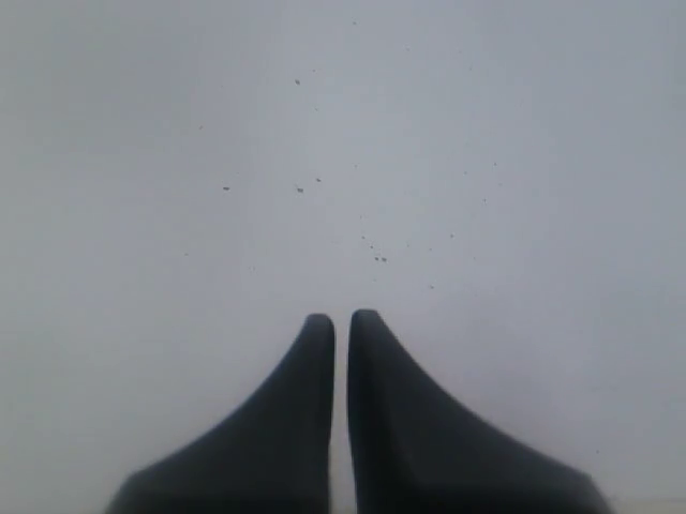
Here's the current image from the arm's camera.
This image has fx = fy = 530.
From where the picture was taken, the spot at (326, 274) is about 68.2 centimeters away.
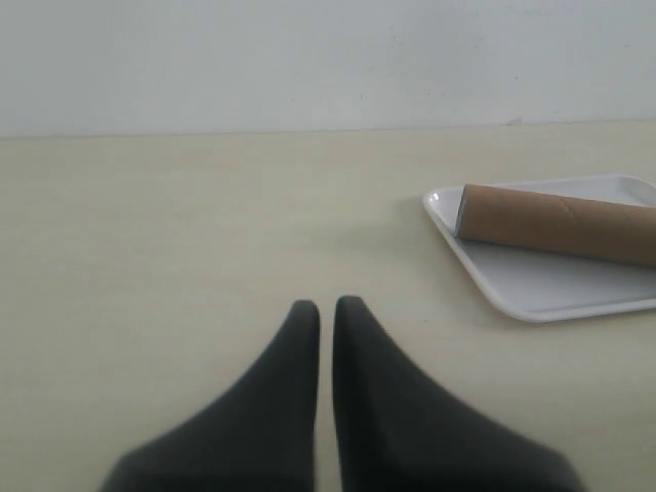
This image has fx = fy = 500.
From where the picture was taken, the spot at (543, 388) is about 32.4 centimeters away.
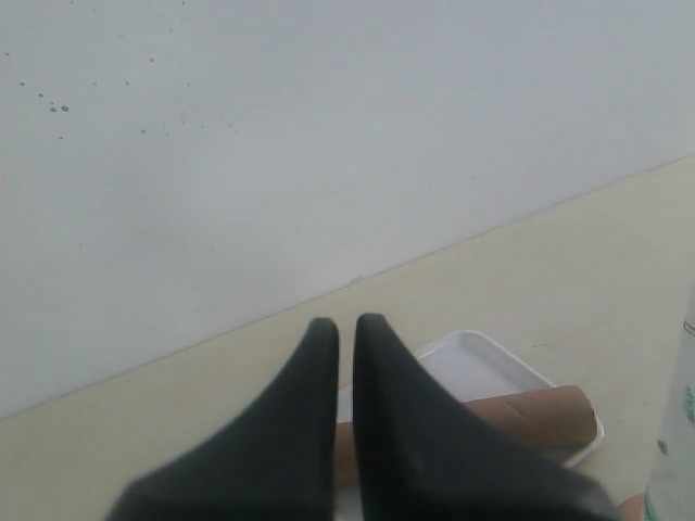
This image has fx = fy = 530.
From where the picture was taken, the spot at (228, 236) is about 64.6 centimeters away.
